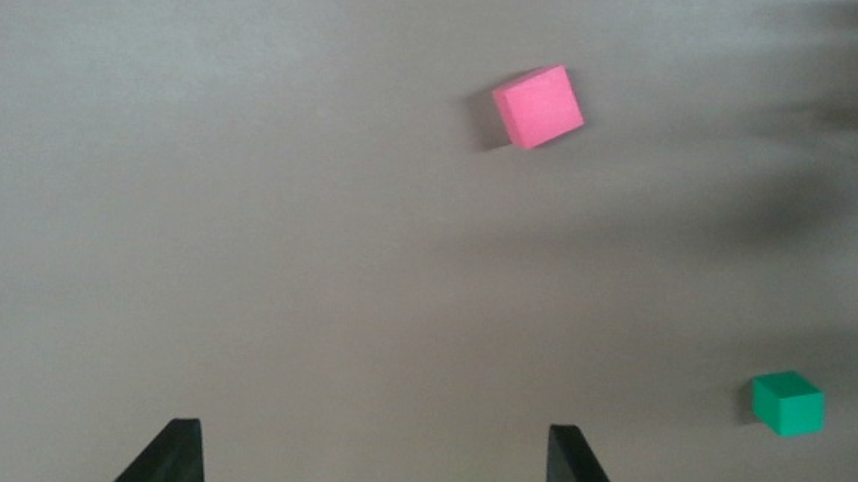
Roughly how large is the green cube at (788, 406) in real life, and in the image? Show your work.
Real span ≈ 7.2 cm
Endpoints: (786, 371), (791, 435)
Span in pixels = √((791 - 786)² + (435 - 371)²) = 64 px
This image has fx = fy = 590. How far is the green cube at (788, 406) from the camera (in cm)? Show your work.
Distance = focal length · real span / span in pixels = 590 · 7.2 / 64 = 66.4 cm
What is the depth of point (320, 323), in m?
0.651
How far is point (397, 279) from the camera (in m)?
0.642
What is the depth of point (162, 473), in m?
0.127
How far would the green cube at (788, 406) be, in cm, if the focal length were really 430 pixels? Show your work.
Distance = focal length · real span / span in pixels = 430 · 7.2 / 64 = 48.4 cm
